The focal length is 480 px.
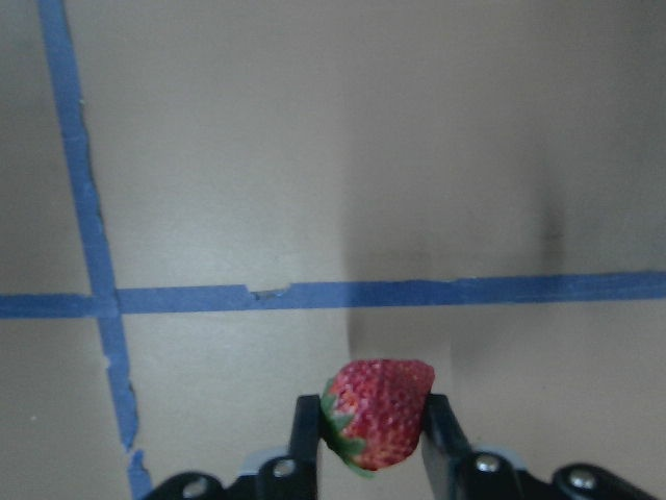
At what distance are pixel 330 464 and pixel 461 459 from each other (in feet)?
0.289

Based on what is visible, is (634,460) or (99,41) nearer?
(99,41)

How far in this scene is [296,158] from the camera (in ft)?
0.533

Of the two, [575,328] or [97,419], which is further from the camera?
[97,419]

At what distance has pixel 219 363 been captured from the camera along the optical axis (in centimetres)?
18.3

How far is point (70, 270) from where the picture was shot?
0.179 m

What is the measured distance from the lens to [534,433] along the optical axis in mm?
181

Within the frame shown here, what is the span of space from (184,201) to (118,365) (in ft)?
0.235

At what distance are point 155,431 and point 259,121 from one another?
0.423 ft

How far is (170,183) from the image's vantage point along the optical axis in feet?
0.551

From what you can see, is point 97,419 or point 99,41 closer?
point 99,41

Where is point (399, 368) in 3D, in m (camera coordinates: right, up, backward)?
(0.020, -0.036, -0.148)

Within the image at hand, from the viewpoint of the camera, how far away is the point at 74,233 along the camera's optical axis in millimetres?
175

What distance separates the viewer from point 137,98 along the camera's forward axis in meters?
0.161

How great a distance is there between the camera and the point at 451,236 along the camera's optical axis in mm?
165

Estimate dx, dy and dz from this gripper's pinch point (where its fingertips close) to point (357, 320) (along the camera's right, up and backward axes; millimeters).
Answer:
(-4, 33, -15)

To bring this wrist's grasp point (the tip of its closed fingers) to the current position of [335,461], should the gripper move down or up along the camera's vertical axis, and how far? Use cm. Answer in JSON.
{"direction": "down", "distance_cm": 2.5}

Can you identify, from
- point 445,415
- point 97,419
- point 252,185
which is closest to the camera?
point 445,415

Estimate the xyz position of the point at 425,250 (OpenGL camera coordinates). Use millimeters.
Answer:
(31, 0, -167)

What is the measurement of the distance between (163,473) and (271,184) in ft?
0.421

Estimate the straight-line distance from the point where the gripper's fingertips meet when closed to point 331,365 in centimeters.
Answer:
2.8

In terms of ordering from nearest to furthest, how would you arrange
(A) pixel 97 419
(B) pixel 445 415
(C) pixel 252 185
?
(B) pixel 445 415, (C) pixel 252 185, (A) pixel 97 419

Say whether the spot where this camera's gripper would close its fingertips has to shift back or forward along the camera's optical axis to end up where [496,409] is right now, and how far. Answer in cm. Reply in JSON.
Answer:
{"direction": "forward", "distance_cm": 2.0}

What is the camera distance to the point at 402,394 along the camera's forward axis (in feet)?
0.458

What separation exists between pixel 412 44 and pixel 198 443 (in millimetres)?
167

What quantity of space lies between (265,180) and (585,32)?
11.0cm

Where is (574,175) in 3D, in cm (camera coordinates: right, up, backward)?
(7.8, 2.5, -15.7)
